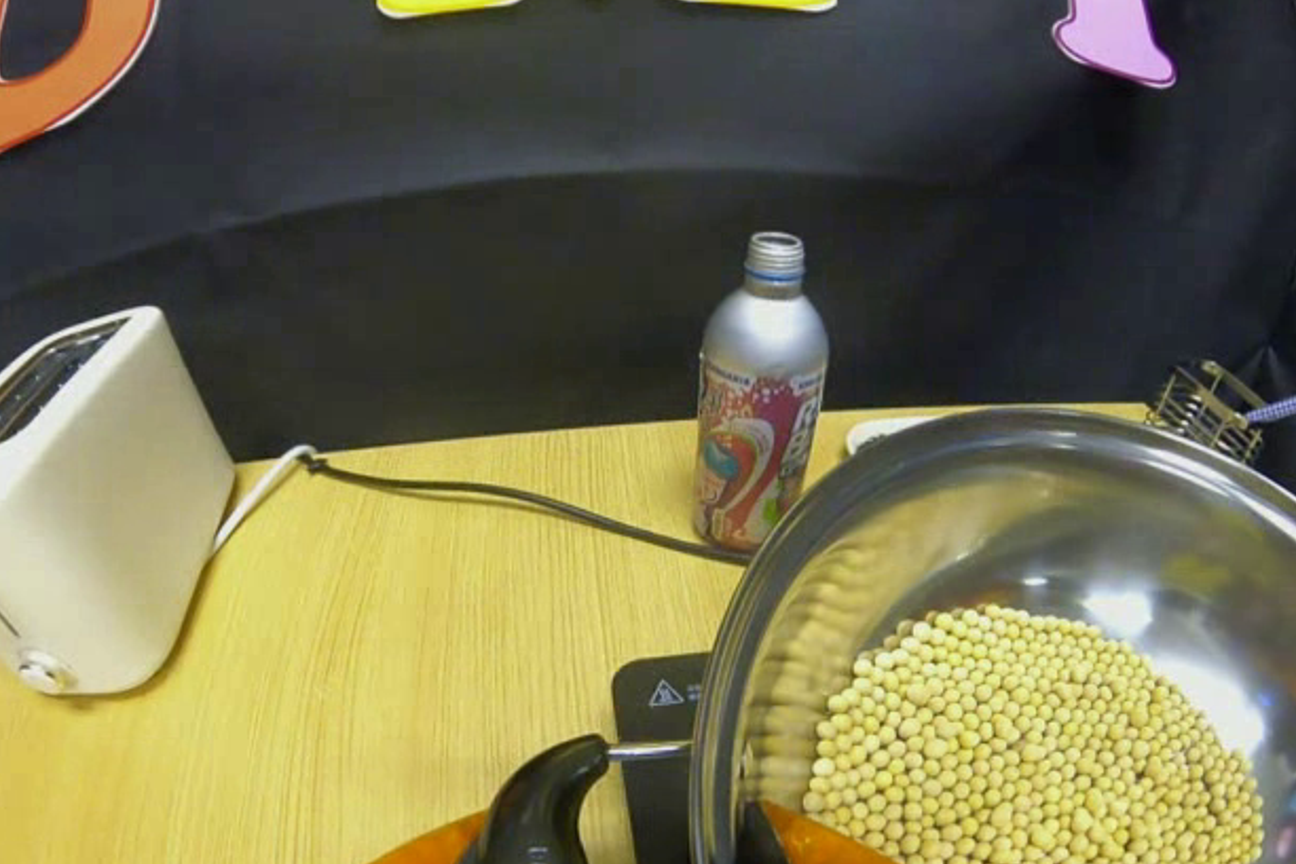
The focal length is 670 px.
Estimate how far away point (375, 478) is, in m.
0.400
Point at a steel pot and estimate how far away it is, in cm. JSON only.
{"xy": [1117, 541], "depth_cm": 19.1}
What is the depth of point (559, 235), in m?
0.461
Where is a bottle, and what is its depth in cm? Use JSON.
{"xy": [760, 393], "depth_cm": 27.9}
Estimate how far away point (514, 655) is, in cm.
30.6
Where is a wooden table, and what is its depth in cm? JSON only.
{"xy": [316, 710], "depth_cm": 27.5}
